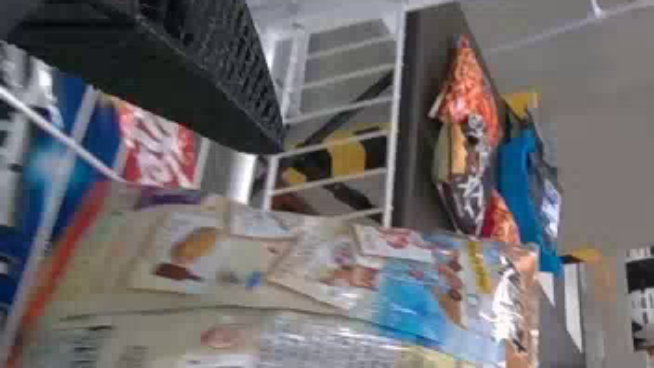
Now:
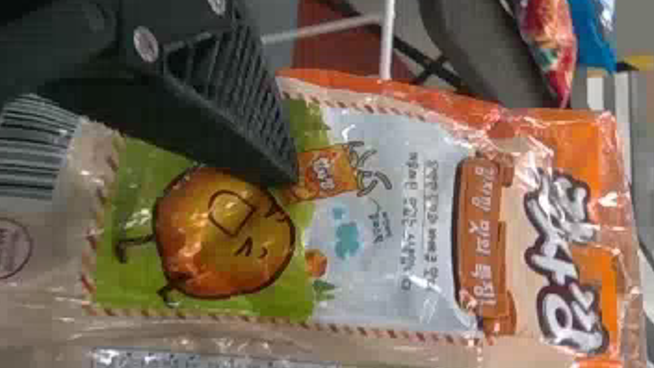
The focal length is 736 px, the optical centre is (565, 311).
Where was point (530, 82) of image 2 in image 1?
hidden
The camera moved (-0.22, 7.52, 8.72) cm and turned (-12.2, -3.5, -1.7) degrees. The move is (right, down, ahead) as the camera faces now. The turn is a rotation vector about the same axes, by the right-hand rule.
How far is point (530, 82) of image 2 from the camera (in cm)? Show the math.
Match in image 1: hidden, so can't triangulate
Depth by eye ≈ 127.9 cm
